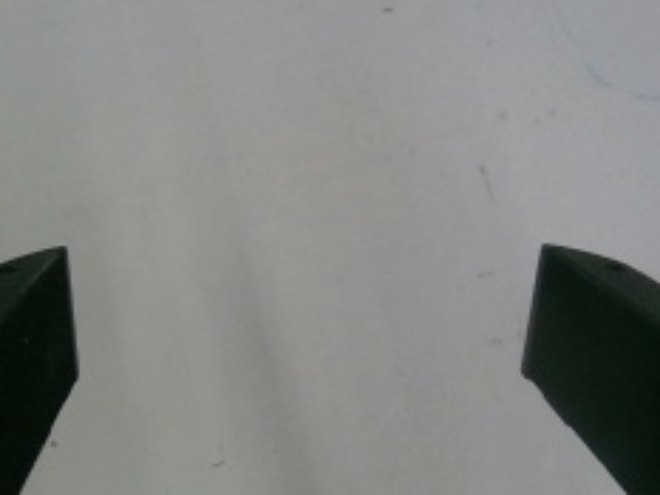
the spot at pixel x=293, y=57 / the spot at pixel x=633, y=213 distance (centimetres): 15.7
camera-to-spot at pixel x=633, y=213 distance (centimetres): 27.4
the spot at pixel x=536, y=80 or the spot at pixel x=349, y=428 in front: spot at pixel x=349, y=428
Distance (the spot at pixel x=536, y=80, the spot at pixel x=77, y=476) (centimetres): 25.0
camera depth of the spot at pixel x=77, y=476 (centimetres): 21.6
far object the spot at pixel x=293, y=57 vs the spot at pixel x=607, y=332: spot at pixel x=293, y=57
